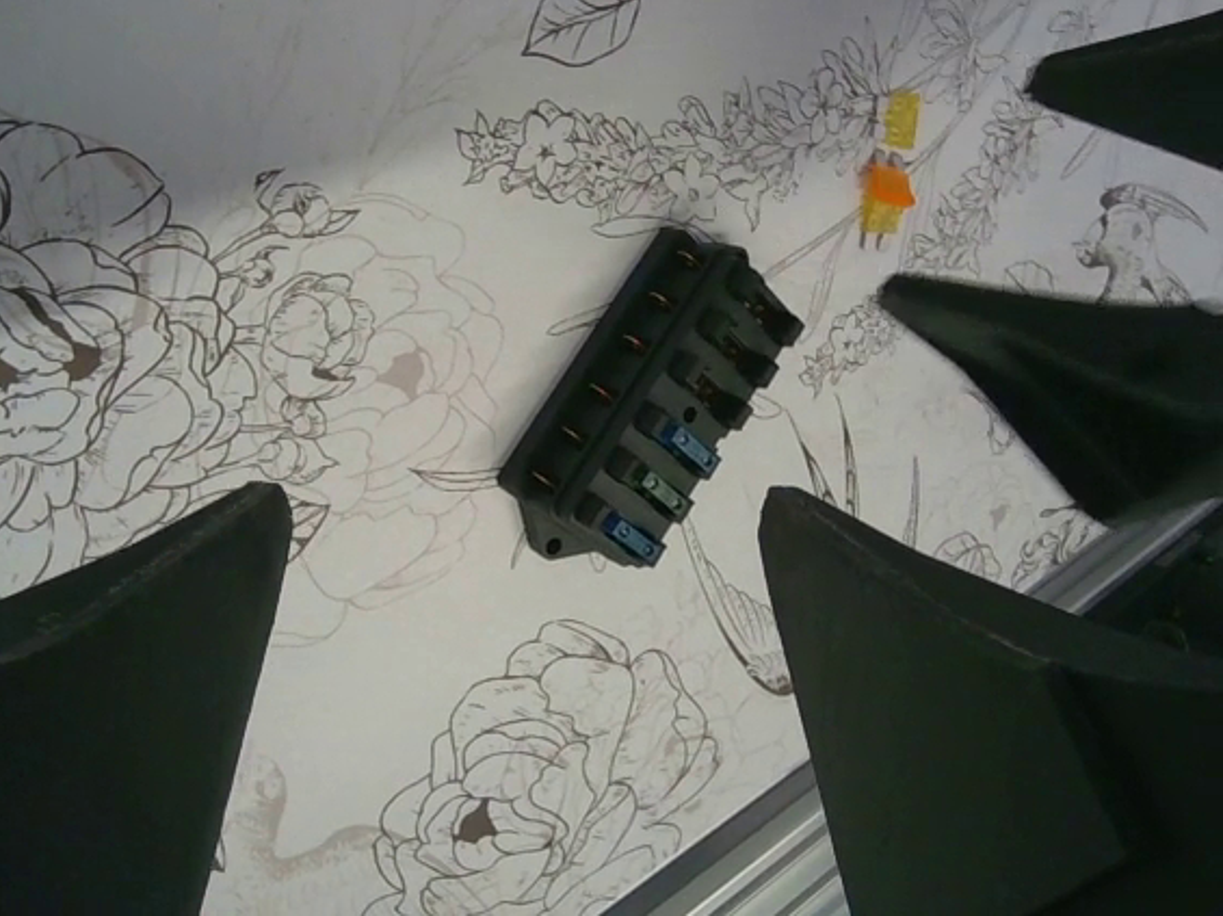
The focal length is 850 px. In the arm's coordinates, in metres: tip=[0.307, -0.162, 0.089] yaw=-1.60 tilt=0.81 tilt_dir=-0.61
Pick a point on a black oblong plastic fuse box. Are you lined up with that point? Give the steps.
Black oblong plastic fuse box: at (605, 470)
Spot straight below the gripper: (345, 403)
Offset right in the image ≈ 0.064 m
Offset up in the image ≈ -0.021 m
Image right, in the arm's axes = (cos(yaw), sin(yaw)) = (cos(-1.60), sin(-1.60)) = (-0.029, -1.000)
Image up, in the arm's axes = (-sin(yaw), cos(yaw)) = (1.000, -0.029)
Move = offset right × image right + offset up × image up = 0.064 × (-0.029, -1.000) + (-0.021) × (1.000, -0.029) = (-0.023, -0.063) m
New position = tip + move = (0.307, -0.162) + (-0.023, -0.063) = (0.284, -0.225) m
Length of the move = √((-0.023)² + (-0.063)²) = 0.067 m
Lined up (within 0.02 m)? 0.067 ≥ 0.02, so no
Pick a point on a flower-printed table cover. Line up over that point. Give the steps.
Flower-printed table cover: at (250, 178)
Spot straight below the gripper: (345, 403)
Offset right in the image ≈ -0.021 m
Offset up in the image ≈ 0.056 m
Image right, in the arm's axes = (cos(yaw), sin(yaw)) = (cos(-1.60), sin(-1.60)) = (-0.029, -1.000)
Image up, in the arm's axes = (-sin(yaw), cos(yaw)) = (1.000, -0.029)
Move = offset right × image right + offset up × image up = -0.021 × (-0.029, -1.000) + 0.056 × (1.000, -0.029) = (0.057, 0.019) m
New position = tip + move = (0.307, -0.162) + (0.057, 0.019) = (0.364, -0.143) m
Length of the move = √(0.057² + 0.019²) = 0.060 m
Lined up before the move (within 0.02 m)? 0.060 ≥ 0.02, so no
